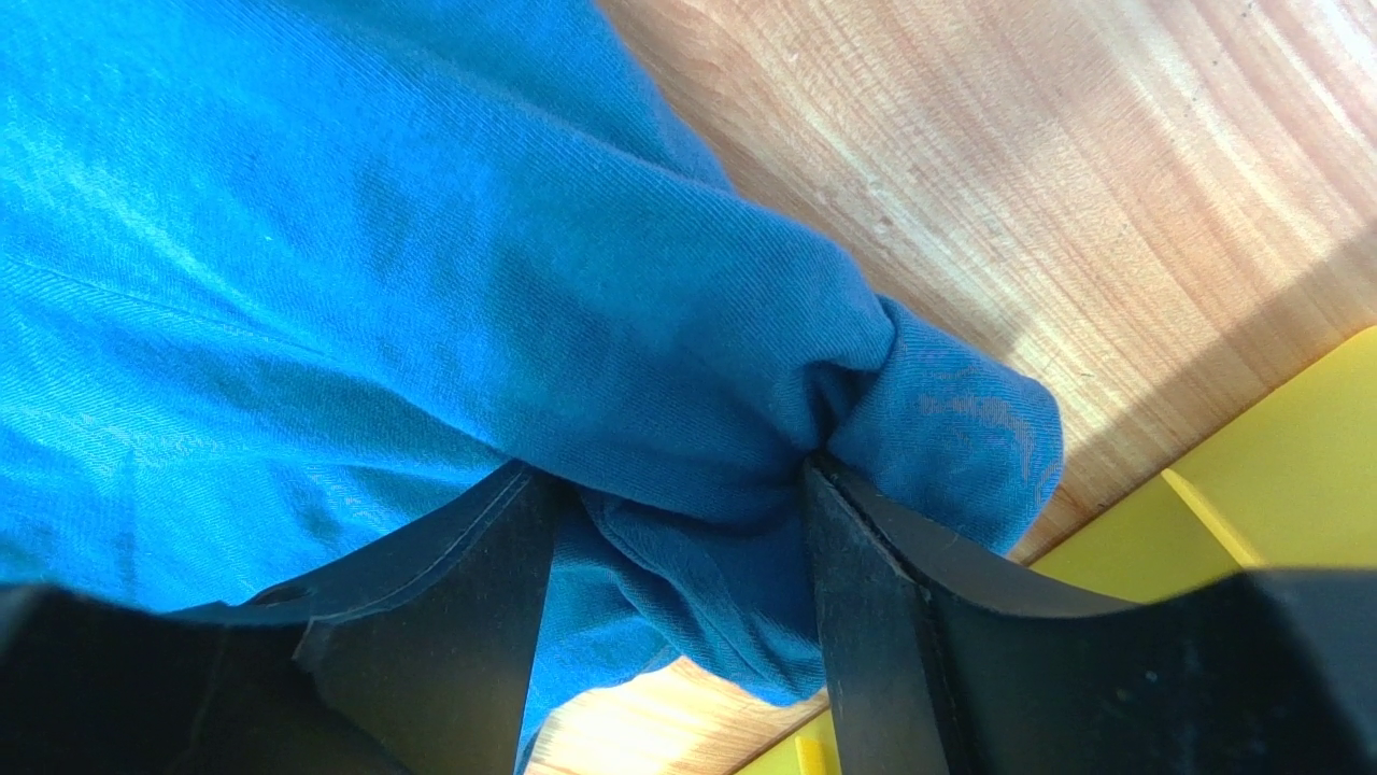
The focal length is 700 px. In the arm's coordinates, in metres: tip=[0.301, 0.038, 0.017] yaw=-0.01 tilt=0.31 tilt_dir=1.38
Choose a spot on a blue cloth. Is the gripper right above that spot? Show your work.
Blue cloth: at (394, 265)
Spot straight below the gripper: (676, 464)
Error right in the image ≈ -0.047 m
Error up in the image ≈ 0.050 m
Image right, in the arm's axes = (cos(yaw), sin(yaw)) = (cos(-0.01), sin(-0.01)) = (1.000, -0.010)
Image up, in the arm's axes = (-sin(yaw), cos(yaw)) = (0.010, 1.000)
Move = error right × image right + error up × image up = -0.047 × (1.000, -0.010) + 0.050 × (0.010, 1.000) = (-0.046, 0.050) m
New position = tip + move = (0.301, 0.038) + (-0.046, 0.050) = (0.255, 0.088) m
Length of the move = √((-0.046)² + 0.050²) = 0.068 m
Lined up (within 0.02 m)? 0.068 ≥ 0.02, so no
